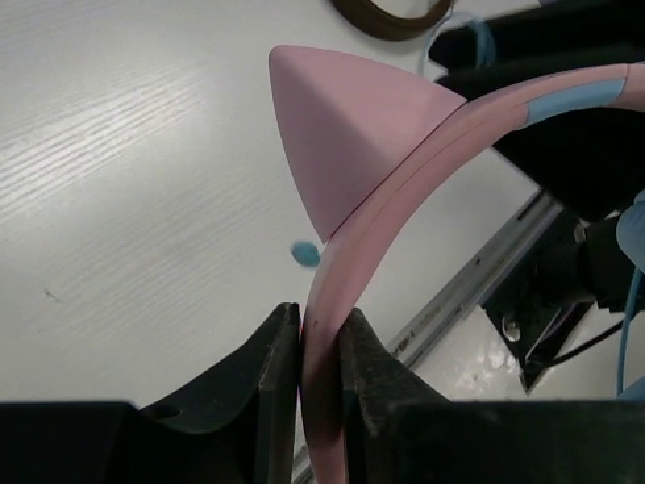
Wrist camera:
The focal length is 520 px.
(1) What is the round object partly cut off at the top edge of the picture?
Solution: A brown ring, like a tape roll
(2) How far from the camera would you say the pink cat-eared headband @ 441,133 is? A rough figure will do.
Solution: 116mm
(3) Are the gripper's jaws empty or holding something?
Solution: They are closed around a curved pink band.
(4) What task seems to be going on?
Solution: The gripper seems to be picking up or moving a pair of headphones.
